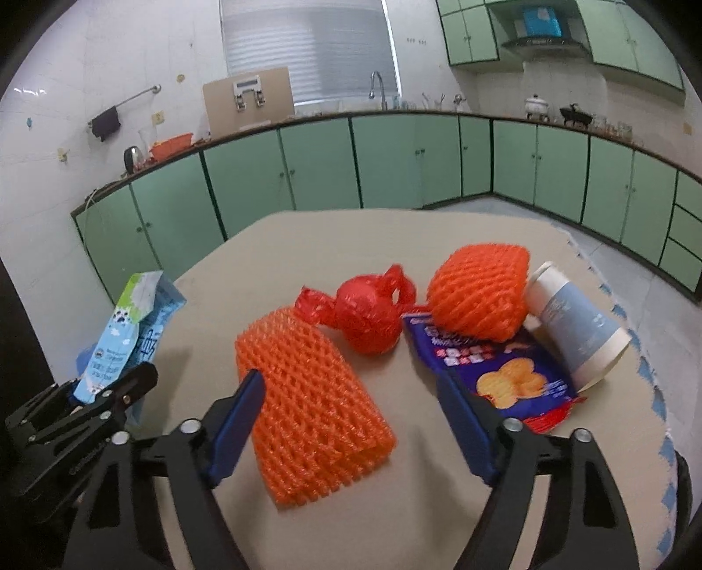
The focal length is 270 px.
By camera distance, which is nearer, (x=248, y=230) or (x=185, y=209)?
(x=248, y=230)

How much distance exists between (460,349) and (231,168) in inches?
58.61

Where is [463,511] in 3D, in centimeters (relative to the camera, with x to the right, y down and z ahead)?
(5.5, 10.4, 9.1)

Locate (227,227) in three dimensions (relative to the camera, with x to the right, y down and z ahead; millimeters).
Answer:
(-711, -405, 1392)

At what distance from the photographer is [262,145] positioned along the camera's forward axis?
1.25 m

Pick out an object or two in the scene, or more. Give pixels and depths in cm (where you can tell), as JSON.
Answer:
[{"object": "paper cup", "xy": [575, 324], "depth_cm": 11.5}, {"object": "crumpled red plastic bag", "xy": [368, 319], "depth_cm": 16.3}, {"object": "purple snack wrapper", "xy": [496, 373], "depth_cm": 14.0}, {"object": "rounded orange foam net", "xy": [478, 291]}, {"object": "flat orange foam net", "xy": [306, 403]}]

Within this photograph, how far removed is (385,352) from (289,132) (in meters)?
1.50

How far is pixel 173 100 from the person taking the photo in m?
1.17

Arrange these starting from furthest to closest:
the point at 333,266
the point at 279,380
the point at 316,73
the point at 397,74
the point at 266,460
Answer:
1. the point at 397,74
2. the point at 316,73
3. the point at 333,266
4. the point at 279,380
5. the point at 266,460

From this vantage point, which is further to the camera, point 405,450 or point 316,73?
point 316,73

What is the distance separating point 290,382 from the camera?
0.14 meters

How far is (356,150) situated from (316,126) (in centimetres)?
29.5

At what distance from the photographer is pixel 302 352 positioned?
0.516ft

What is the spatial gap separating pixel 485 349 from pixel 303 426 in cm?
12.5

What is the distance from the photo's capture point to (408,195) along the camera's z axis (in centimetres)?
178.9

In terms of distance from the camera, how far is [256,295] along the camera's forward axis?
0.28 m

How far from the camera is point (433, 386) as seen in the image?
0.16 m

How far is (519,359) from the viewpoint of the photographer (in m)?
0.15
